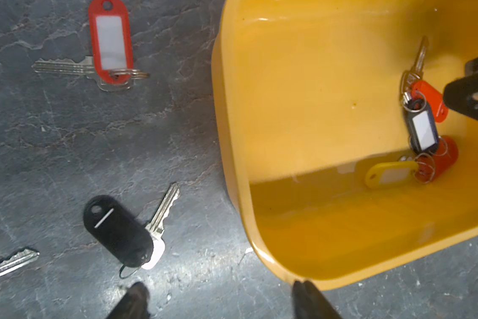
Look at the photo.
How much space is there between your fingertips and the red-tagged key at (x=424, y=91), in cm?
approx. 23.3 centimetres
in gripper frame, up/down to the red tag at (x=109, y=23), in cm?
6.6 centimetres up
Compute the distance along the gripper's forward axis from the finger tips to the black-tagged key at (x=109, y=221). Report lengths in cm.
approx. 6.8 centimetres
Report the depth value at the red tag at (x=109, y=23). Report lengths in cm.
approx. 16.8 centimetres
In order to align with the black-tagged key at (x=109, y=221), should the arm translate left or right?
left
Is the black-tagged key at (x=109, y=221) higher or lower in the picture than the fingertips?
higher
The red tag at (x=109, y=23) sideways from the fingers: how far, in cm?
6.6 centimetres left
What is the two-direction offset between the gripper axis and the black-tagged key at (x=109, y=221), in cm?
6.7 centimetres left, then 3.4 centimetres down
